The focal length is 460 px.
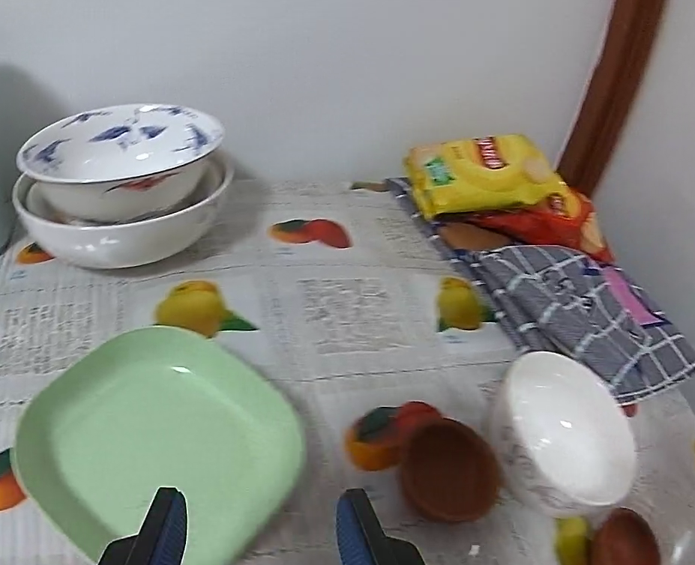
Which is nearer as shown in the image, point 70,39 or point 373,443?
point 373,443

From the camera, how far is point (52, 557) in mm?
179

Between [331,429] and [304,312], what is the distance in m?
0.110

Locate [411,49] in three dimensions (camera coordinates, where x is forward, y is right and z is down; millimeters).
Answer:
(523, 90, -293)

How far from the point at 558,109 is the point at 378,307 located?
1.693 ft

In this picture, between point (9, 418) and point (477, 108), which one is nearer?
point (9, 418)

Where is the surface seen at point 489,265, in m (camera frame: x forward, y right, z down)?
(0.437, 0.138, -0.021)

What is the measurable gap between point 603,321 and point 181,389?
1.405ft

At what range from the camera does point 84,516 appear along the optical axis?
0.188m

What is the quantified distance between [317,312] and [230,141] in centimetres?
25.7

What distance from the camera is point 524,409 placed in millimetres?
322

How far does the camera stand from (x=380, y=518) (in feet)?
0.834

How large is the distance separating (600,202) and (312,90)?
514 millimetres

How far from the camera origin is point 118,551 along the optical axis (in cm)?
7.3

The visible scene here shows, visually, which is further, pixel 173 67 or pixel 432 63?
pixel 432 63

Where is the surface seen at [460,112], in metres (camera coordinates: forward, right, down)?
(0.605, 0.164, -0.243)

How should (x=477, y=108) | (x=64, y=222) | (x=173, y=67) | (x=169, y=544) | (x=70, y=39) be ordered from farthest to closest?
(x=477, y=108) → (x=173, y=67) → (x=70, y=39) → (x=64, y=222) → (x=169, y=544)

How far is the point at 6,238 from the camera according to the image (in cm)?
36.1

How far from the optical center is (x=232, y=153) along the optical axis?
521mm

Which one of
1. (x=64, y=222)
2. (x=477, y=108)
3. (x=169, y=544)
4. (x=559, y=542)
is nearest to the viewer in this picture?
(x=169, y=544)

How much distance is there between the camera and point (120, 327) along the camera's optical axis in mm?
311

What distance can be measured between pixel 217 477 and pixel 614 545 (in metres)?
0.295

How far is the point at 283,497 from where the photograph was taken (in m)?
0.216
